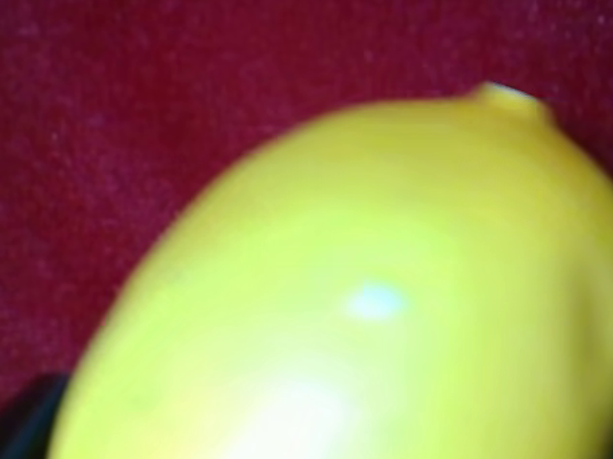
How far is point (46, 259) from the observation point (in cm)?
12.6

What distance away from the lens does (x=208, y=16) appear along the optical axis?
0.403ft

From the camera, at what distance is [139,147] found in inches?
4.89

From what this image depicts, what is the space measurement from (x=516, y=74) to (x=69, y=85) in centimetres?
6.8

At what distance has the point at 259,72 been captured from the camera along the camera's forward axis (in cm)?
12.3

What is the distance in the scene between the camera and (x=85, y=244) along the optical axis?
0.126m

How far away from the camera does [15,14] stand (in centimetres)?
12.4

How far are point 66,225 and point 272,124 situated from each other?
36mm

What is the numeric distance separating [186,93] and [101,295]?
0.112 feet

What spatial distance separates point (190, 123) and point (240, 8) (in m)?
0.019

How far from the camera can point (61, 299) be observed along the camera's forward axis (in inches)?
4.98

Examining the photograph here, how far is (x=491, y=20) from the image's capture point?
0.121 meters

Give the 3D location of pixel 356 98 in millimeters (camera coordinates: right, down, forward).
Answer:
(8, -20, 123)

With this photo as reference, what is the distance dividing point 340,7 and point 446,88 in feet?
0.066

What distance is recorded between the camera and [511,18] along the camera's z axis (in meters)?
0.121

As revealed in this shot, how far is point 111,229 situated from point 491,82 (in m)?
0.061

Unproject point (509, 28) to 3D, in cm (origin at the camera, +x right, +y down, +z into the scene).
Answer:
(3.0, -2.9, 12.1)

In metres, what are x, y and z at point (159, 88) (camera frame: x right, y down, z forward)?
(-0.022, -0.022, 0.124)
